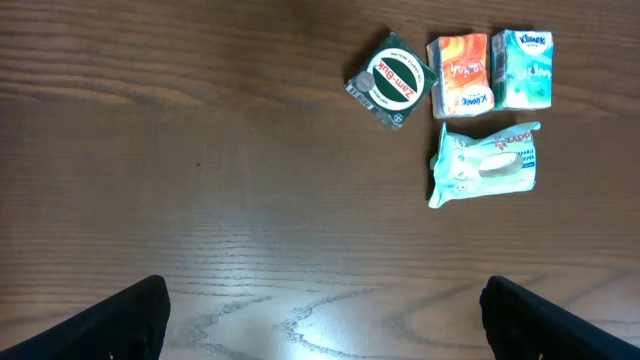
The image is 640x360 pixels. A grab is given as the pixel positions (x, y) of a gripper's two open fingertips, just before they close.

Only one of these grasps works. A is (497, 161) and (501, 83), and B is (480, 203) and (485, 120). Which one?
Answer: B

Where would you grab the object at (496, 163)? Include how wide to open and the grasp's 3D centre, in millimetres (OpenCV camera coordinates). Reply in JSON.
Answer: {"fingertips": [[476, 205], [477, 124]], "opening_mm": 82, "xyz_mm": [157, -16, 328]}

